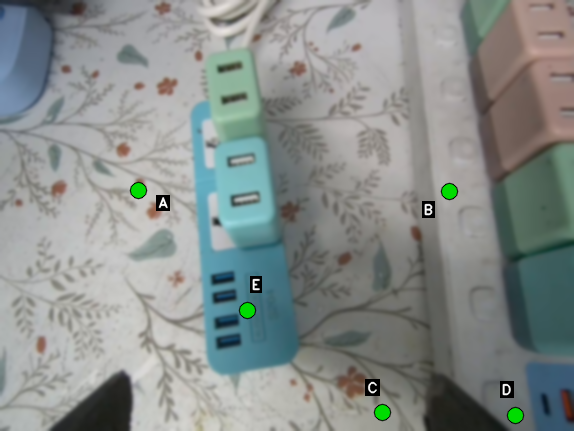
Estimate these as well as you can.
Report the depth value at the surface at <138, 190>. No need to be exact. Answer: I'd estimate 216 mm.
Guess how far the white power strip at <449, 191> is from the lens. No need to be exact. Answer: It's roughly 177 mm from the lens.
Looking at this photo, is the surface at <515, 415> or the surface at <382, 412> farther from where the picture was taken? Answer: That would be the surface at <382, 412>.
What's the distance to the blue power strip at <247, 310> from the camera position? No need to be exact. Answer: 161 mm, roughly.
